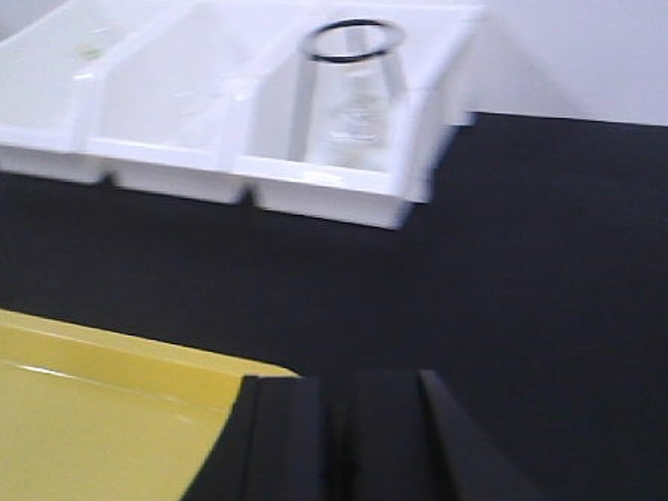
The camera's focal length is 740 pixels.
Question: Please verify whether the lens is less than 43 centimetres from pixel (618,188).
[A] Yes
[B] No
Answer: [B] No

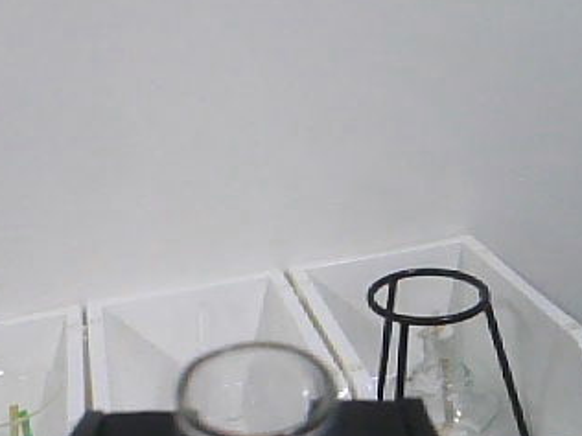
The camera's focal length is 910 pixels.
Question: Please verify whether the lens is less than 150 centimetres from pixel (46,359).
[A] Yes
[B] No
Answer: [A] Yes

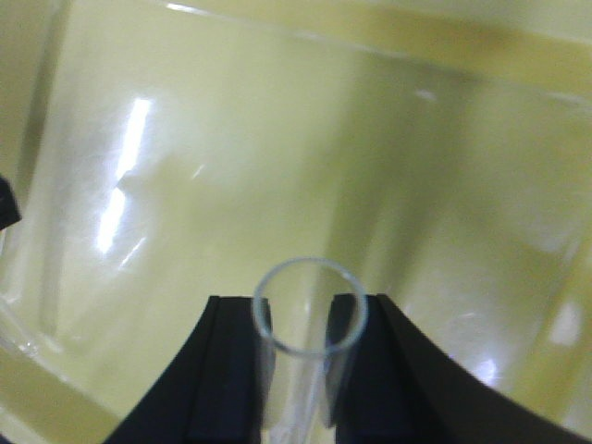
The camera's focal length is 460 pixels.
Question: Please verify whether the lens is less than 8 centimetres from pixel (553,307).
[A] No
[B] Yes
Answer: [A] No

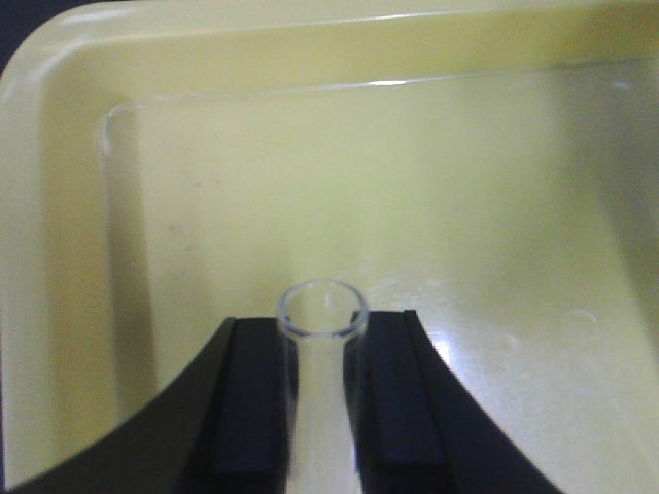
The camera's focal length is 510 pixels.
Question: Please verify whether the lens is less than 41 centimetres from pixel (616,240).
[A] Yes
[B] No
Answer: [A] Yes

